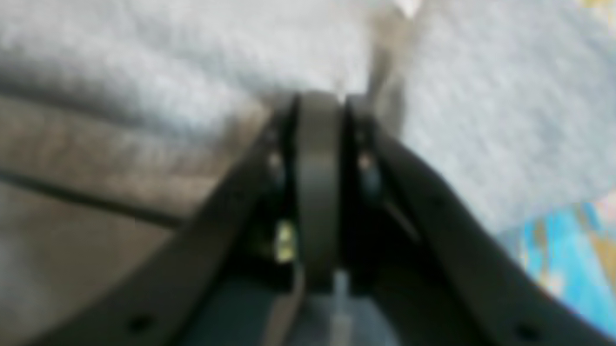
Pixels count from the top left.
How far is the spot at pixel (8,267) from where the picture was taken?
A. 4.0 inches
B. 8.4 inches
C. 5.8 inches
C.
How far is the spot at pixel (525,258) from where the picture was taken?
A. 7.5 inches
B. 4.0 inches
A.
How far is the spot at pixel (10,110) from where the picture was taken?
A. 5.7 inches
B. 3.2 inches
A.
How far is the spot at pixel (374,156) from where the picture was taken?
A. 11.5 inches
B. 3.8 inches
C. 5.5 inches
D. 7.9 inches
B.
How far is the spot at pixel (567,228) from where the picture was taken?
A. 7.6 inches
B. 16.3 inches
A.
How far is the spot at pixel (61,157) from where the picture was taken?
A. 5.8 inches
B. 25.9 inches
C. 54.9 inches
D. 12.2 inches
A.
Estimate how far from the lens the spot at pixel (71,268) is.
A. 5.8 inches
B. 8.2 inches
A.
